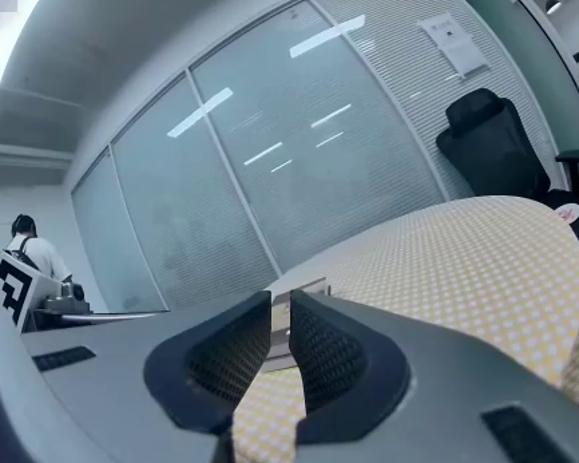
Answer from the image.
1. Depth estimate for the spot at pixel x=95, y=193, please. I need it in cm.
That's 155.0 centimeters.
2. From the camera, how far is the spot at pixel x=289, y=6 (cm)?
The camera is 90.5 centimeters from the spot at pixel x=289, y=6.
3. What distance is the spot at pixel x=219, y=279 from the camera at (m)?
Its depth is about 1.378 meters.
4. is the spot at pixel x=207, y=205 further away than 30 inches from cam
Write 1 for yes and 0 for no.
1
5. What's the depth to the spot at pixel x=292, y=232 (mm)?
1217 millimeters from the camera.
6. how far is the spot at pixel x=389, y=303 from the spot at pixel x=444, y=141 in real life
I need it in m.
About 1.011 meters, straight-line.
